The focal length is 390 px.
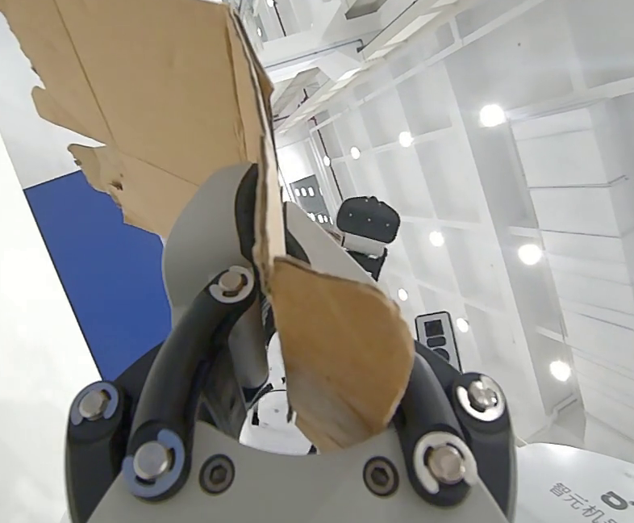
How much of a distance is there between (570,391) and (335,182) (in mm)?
4910

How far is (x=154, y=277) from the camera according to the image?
3.485 feet

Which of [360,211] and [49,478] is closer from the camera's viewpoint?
[360,211]

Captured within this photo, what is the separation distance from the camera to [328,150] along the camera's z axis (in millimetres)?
7366

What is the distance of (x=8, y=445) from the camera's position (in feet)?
1.311

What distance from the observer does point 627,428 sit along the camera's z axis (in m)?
4.201

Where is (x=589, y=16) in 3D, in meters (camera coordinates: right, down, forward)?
(2.090, -1.845, 2.698)

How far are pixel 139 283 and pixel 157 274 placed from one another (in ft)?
0.179

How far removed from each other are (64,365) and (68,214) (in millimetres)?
563

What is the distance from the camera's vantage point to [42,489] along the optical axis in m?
0.431

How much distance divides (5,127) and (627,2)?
13.663 feet

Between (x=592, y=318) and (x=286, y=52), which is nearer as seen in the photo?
(x=592, y=318)

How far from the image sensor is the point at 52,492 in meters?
0.446

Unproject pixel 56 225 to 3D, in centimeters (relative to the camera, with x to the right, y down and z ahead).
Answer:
(-68.9, -9.0, 97.1)

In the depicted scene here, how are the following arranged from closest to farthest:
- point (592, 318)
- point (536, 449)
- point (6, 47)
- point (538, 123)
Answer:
point (536, 449)
point (6, 47)
point (538, 123)
point (592, 318)

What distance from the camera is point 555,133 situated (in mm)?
3400

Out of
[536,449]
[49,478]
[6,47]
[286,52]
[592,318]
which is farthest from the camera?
[286,52]

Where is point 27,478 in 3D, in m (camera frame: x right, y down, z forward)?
(-0.310, 0.233, 0.411)

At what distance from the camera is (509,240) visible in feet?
14.788

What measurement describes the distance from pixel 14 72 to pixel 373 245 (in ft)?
10.491

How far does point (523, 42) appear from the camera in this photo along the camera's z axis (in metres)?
3.236

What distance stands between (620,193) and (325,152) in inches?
200.87
